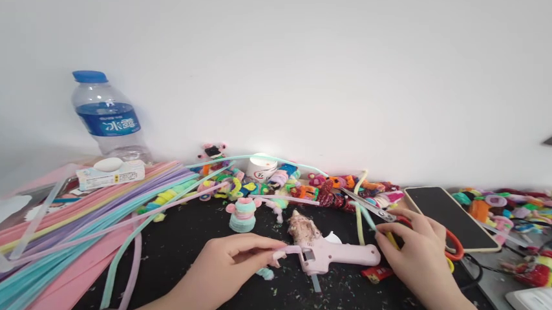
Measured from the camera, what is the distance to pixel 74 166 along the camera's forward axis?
37.0cm

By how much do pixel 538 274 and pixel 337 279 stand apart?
283 mm

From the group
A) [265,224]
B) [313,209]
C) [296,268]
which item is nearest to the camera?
[296,268]

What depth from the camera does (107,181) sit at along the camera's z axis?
13.17 inches

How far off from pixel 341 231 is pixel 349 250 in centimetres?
4.7

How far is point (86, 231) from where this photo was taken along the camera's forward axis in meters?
0.27

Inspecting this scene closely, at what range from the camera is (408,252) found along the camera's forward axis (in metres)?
0.25

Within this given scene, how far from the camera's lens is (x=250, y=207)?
0.29 meters

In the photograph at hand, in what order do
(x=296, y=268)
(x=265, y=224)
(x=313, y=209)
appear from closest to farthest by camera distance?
(x=296, y=268), (x=265, y=224), (x=313, y=209)

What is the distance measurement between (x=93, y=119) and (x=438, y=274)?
501 mm

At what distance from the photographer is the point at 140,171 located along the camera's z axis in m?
0.34

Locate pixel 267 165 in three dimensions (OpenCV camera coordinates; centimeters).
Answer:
(-1.2, 2.5, 36.7)

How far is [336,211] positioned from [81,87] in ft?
1.48

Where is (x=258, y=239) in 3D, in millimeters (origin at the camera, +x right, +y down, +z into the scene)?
(-18, 129, 236)

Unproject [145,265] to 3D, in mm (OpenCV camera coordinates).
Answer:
(-159, 182, 263)

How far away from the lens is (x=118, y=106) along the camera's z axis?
0.974 feet

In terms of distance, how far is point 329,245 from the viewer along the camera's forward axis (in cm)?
28.5

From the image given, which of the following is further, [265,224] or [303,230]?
[265,224]

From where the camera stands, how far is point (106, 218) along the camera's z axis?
0.948 feet

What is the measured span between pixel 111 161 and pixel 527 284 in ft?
2.19

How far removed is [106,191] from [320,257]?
0.33 meters

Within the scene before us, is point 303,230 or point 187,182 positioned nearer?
point 303,230
